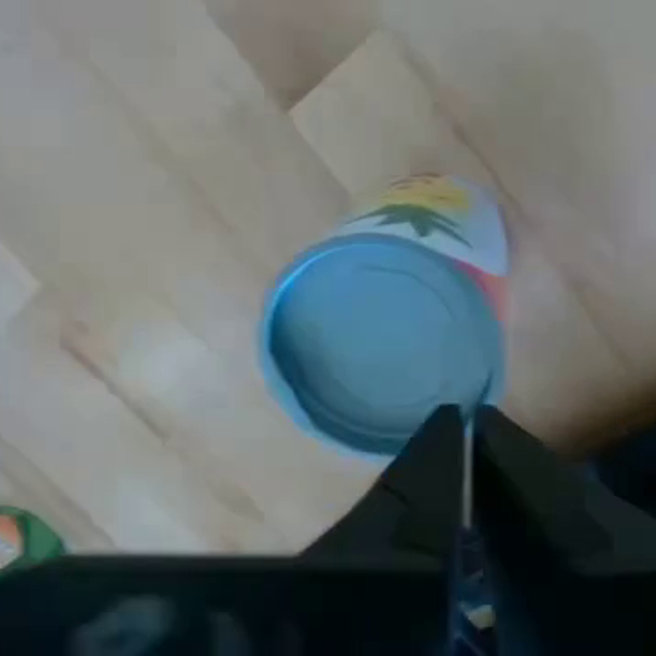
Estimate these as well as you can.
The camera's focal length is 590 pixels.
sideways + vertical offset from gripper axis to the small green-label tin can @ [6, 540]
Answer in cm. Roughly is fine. left: 23 cm and down: 16 cm
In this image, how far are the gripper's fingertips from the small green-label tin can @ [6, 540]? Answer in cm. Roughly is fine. 32 cm
